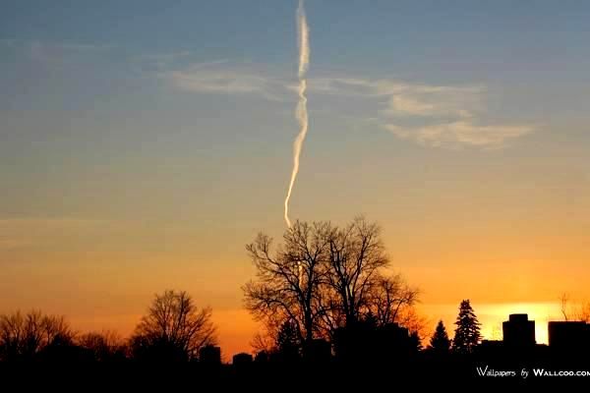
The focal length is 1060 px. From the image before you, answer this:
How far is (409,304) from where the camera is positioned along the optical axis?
260ft

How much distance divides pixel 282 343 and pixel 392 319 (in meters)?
8.73

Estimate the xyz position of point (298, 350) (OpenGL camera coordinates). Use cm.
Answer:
(24, -1086, -7469)

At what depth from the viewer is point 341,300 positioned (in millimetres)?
77125

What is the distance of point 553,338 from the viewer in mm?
48250

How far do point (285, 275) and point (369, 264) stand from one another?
20.6 ft

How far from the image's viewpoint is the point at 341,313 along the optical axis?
7662cm

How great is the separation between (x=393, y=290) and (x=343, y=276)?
427 cm

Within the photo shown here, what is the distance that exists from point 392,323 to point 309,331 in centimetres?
614

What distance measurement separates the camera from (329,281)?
3051 inches

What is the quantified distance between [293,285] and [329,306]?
3042 millimetres

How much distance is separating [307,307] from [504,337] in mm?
27274

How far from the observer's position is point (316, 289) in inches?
3041

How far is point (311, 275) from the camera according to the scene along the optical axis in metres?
77.7

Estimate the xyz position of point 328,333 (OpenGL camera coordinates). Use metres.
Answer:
(2.42, -9.80, -75.62)

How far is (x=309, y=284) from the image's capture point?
3036 inches

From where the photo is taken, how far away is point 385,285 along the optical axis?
259 feet

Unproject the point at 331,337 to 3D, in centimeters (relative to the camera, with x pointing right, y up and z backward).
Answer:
(259, -991, -7431)
